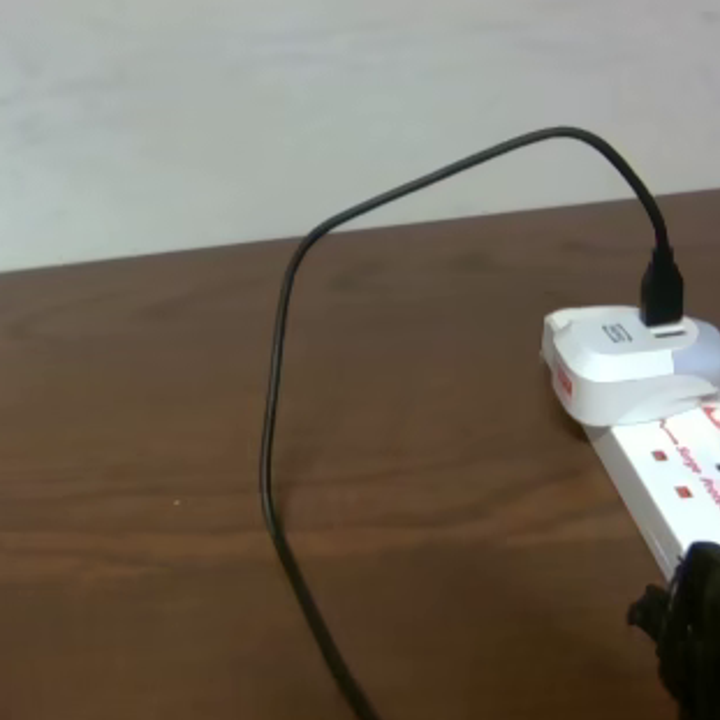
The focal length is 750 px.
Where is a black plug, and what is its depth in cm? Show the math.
Pixel: (663, 288)
Edge pixels: (662, 246), (662, 325)
Span in the image = 325 - 246 = 79 px
Real span ≈ 3.5 cm
Distance from the camera = focal length × real span / span in the image = 750 × 3.5 / 79 = 33.2 cm
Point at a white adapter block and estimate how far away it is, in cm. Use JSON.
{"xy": [709, 482], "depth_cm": 29.7}
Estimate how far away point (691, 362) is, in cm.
32.2
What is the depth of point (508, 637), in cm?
27.3
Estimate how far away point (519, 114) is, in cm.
55.3
